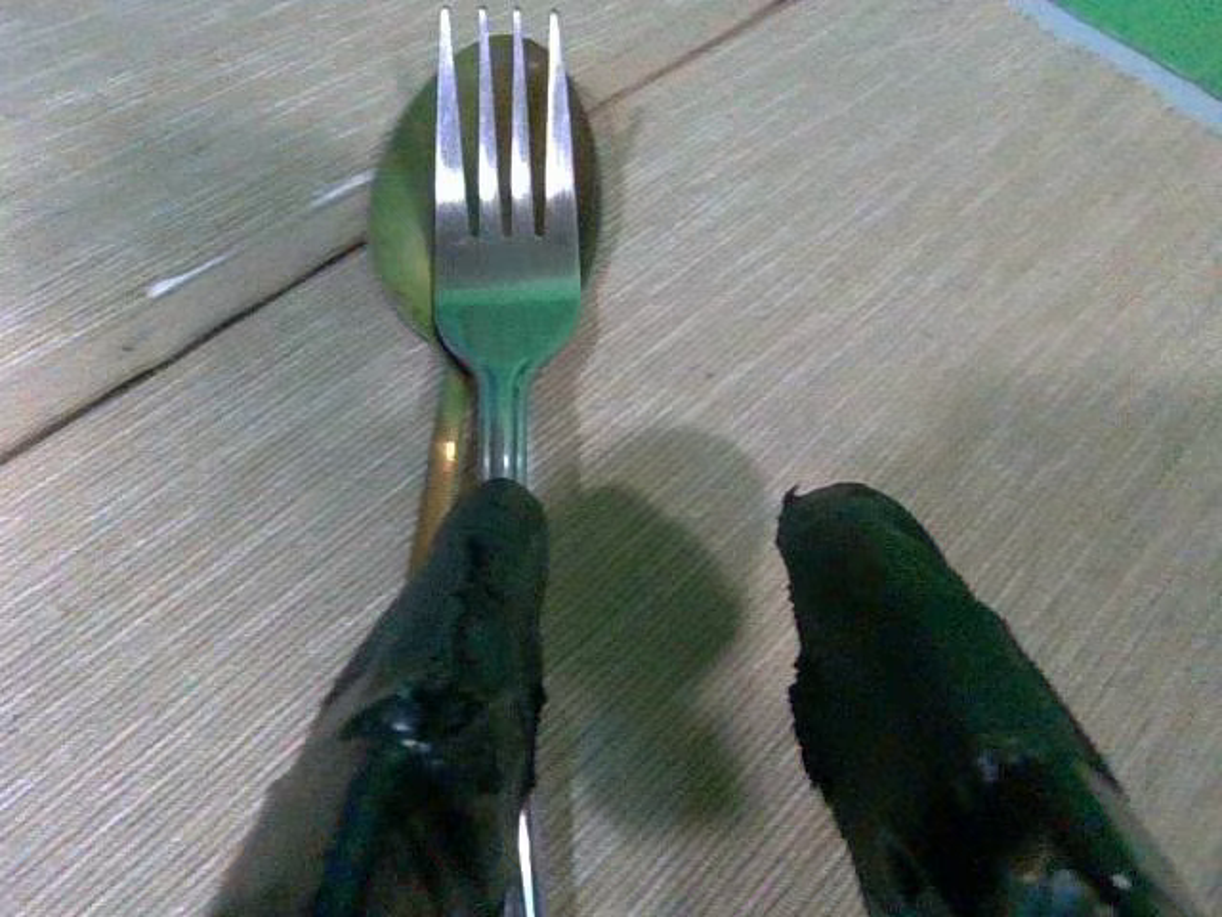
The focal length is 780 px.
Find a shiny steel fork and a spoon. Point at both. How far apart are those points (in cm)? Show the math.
Shiny steel fork: at (506, 281), depth: about 12.6 cm
Spoon: at (401, 199), depth: about 13.2 cm
Gap in the image plane: about 2.5 cm
Depth gap = 13.2 - 12.6 = 0.6 cm
Straight-line distance = sqrt(gap in the image plane^2 + depth gap^2) = sqrt(2.5^2 + 0.6^2) = 2.6 cm
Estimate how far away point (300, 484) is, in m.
0.12
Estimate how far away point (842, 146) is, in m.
0.16
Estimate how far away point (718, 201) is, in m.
0.15
